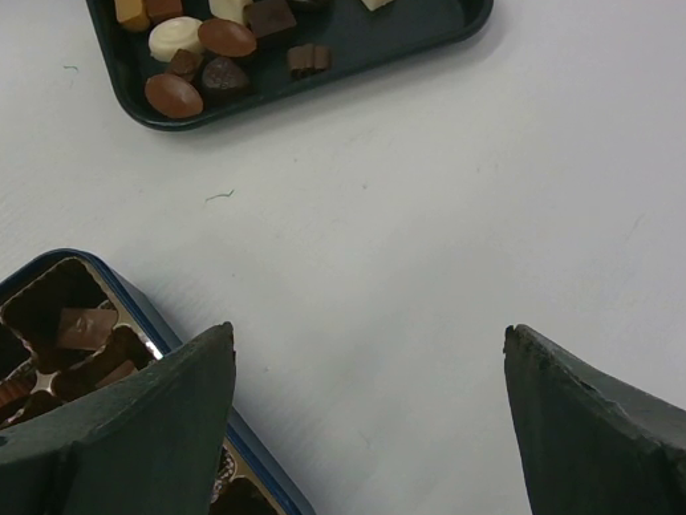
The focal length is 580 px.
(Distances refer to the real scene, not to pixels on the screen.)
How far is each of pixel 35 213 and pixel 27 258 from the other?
0.028 m

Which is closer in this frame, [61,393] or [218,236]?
[61,393]

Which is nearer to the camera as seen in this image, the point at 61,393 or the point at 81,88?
the point at 61,393

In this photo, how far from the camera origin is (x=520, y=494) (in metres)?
0.277

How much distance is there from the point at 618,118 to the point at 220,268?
260mm

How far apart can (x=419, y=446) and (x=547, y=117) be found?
0.214 metres

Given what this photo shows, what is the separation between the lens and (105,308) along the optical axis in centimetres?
29.2

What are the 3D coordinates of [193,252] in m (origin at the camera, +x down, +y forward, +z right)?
(-0.002, 0.329, -0.084)

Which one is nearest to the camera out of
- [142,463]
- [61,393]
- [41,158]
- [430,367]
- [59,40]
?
[142,463]

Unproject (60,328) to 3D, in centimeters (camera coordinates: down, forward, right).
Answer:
(3.6, 29.4, -14.1)

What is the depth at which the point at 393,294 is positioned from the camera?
316 mm

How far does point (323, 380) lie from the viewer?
301mm

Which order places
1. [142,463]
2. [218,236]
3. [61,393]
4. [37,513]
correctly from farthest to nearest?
[218,236], [61,393], [142,463], [37,513]

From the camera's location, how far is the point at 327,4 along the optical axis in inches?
14.99

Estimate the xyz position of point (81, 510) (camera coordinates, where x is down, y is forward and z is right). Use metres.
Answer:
(0.031, 0.072, -0.032)

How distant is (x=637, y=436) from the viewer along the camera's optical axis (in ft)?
0.242

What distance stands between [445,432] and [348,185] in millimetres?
150

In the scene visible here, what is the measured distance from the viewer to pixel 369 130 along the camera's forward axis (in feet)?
1.158

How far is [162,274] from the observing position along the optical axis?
0.324m

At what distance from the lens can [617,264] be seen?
31.8 centimetres

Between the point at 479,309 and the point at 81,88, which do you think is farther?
the point at 81,88

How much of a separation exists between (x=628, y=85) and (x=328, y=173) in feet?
0.661

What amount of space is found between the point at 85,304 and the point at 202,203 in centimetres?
8.6
